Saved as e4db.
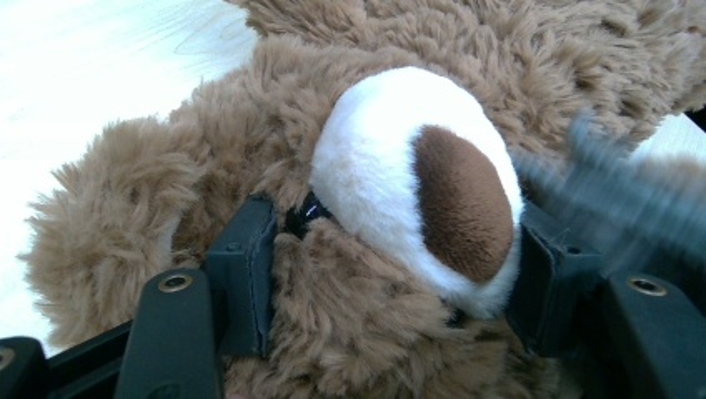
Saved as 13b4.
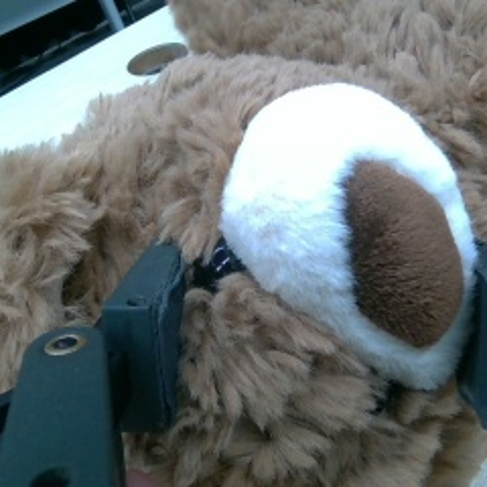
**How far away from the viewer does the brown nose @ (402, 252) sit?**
8.5 cm

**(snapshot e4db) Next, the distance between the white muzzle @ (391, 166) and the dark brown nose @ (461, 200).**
1.7 cm

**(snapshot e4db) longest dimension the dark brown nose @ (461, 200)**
3.4 cm

